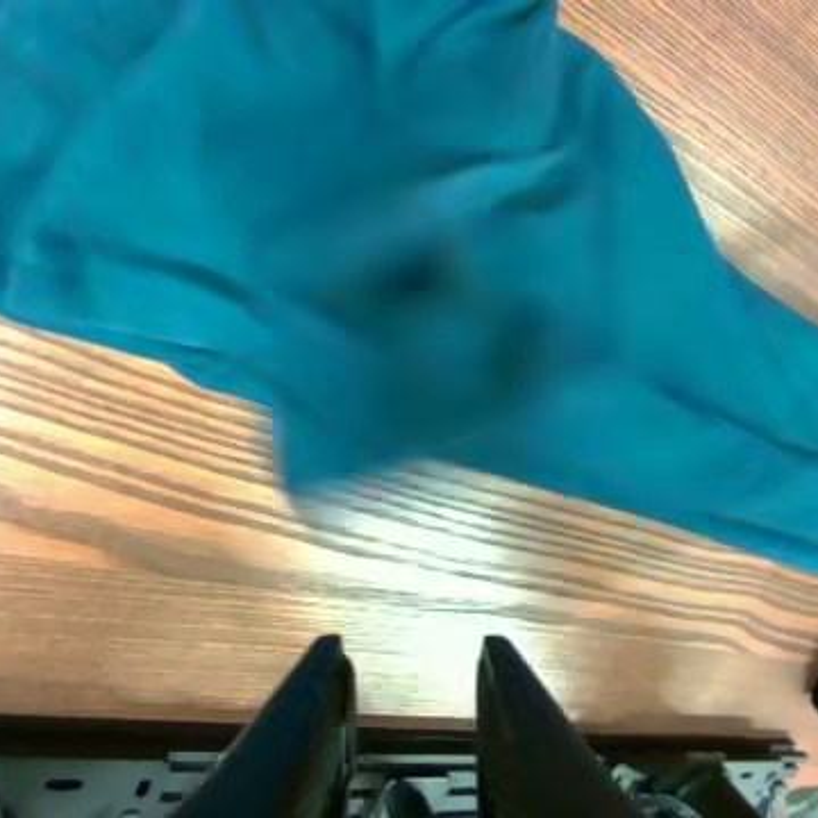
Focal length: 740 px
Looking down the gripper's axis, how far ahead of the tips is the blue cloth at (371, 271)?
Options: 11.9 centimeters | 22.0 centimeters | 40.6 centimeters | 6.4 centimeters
22.0 centimeters
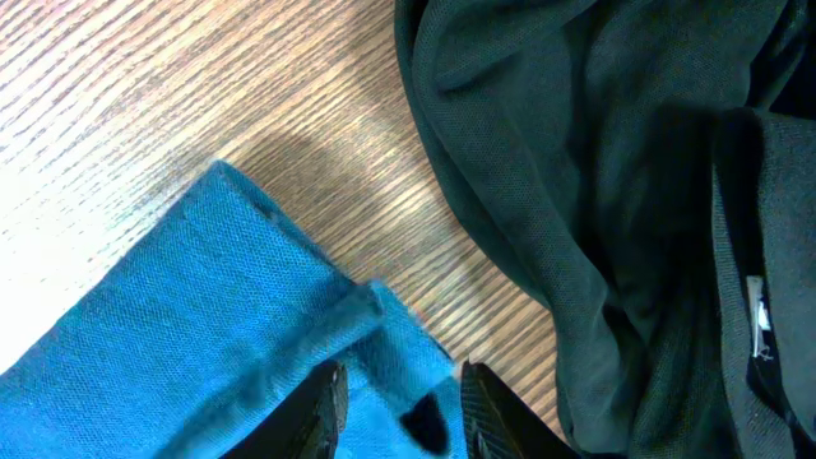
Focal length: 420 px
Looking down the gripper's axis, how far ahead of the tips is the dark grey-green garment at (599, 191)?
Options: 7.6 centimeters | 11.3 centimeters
7.6 centimeters
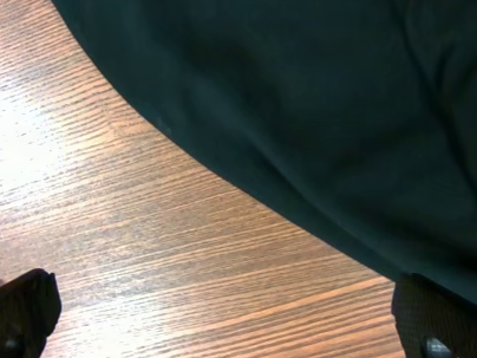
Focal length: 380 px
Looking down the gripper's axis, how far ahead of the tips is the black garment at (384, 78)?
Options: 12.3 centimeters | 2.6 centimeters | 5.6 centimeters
12.3 centimeters
